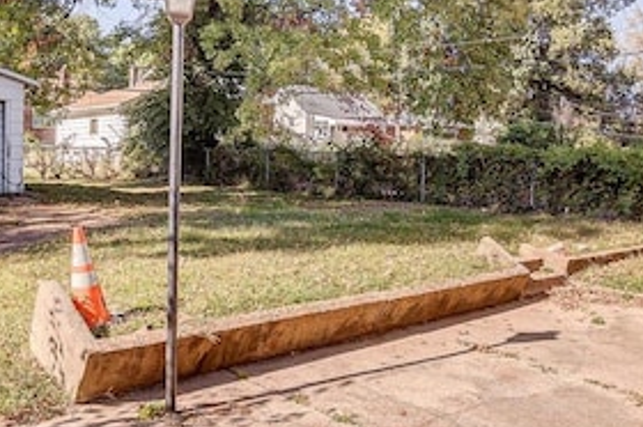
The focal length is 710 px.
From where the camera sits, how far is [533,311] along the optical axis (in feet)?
22.3

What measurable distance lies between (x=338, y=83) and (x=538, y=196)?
5.05 m

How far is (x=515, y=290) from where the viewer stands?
706 cm

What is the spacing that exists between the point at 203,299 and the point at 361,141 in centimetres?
1266

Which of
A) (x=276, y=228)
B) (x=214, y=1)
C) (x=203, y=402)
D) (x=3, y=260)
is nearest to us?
(x=203, y=402)

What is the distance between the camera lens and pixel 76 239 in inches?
220

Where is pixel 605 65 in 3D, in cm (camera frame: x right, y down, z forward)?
(1042, -543, 2492)

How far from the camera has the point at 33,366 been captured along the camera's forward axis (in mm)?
4853

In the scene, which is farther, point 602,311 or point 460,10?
point 460,10

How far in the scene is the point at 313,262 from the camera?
7.72 m

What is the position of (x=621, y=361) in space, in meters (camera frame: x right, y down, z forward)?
(2.27, 1.11, 5.24)

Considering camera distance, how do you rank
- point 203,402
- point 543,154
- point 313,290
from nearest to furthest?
point 203,402 → point 313,290 → point 543,154

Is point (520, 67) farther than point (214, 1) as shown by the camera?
Yes

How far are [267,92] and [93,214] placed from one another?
16.1 ft

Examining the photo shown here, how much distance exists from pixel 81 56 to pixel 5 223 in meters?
7.68

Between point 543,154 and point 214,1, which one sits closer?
point 543,154

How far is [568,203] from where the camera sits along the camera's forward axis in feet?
45.2

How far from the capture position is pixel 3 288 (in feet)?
22.2

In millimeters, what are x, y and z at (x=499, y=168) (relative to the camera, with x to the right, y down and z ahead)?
(3841, -971, 14896)

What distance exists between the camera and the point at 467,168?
1547 centimetres

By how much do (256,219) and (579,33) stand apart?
56.2 ft

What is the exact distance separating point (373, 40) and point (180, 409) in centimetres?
1198

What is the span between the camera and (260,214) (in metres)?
12.6
